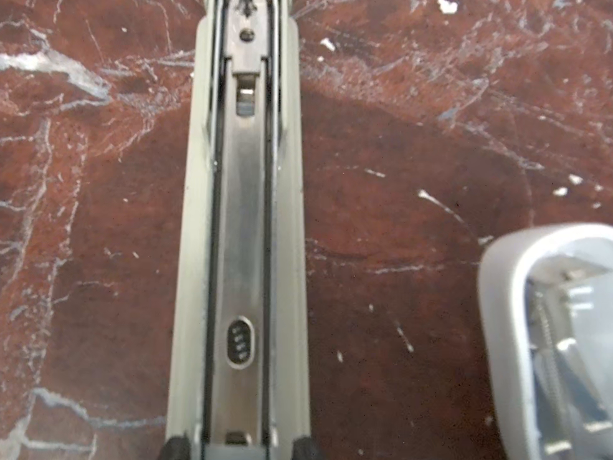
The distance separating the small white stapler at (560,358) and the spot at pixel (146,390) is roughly 0.099 metres.
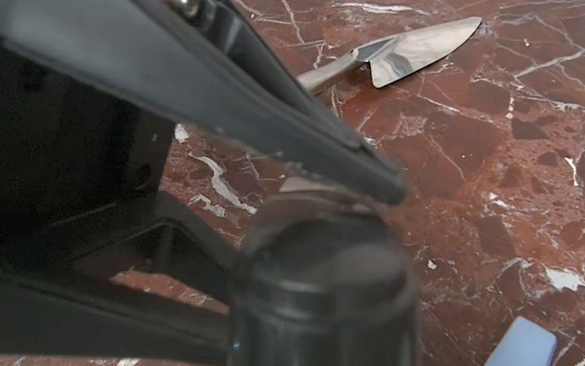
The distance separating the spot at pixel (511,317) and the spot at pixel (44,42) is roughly 0.274 metres.
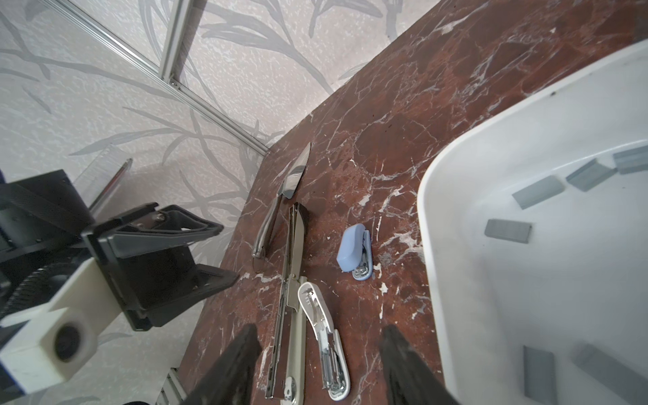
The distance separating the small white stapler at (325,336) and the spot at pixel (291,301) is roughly 0.078 metres.
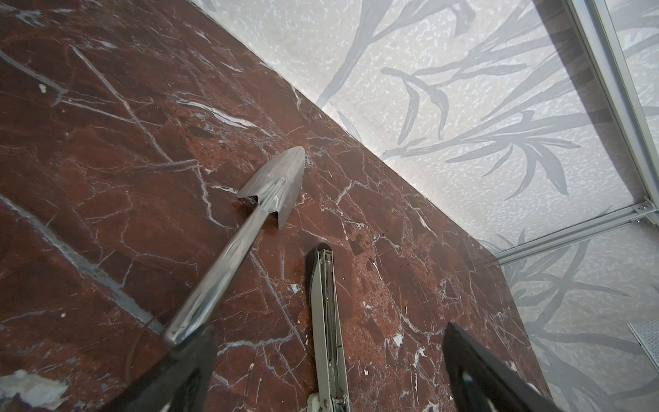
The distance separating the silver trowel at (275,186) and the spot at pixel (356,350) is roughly 0.205 metres.
